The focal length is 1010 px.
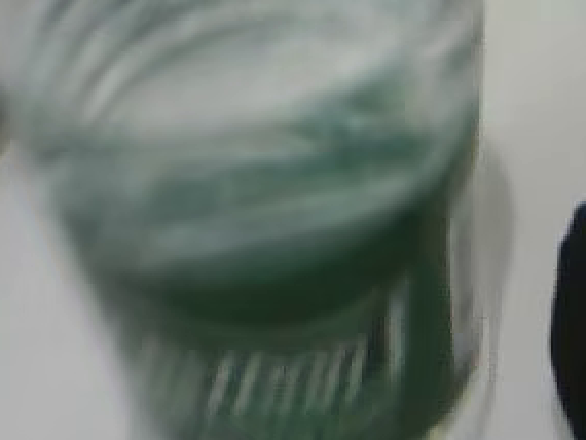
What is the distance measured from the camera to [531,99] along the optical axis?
19.5 cm

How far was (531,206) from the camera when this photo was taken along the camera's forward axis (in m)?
0.181

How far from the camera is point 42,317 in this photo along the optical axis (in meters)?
0.184

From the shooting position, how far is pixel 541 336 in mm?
166

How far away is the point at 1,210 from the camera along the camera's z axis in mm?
201

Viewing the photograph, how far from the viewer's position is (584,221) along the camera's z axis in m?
0.116

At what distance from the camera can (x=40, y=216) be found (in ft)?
0.651
